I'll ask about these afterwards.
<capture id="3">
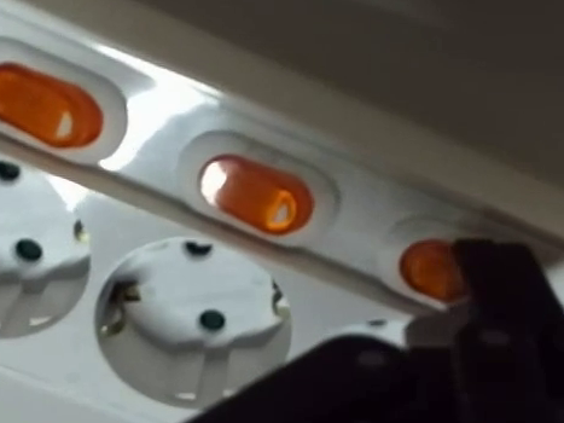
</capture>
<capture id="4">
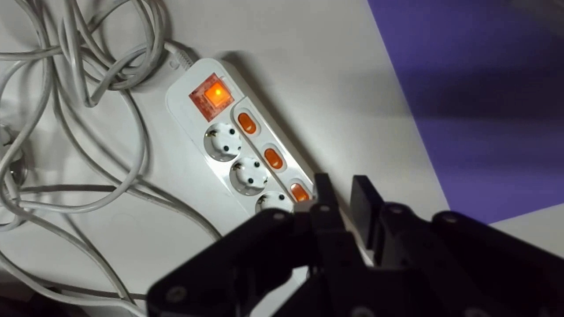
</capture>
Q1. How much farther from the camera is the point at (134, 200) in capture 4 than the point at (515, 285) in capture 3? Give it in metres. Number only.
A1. 0.244

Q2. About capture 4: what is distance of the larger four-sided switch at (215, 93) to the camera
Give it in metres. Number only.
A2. 0.301

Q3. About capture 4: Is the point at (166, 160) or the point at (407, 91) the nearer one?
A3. point at (407, 91)

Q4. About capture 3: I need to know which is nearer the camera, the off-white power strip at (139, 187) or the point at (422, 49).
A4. off-white power strip at (139, 187)

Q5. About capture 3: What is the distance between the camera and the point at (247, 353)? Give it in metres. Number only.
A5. 0.186

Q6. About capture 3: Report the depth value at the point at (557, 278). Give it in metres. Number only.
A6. 0.166

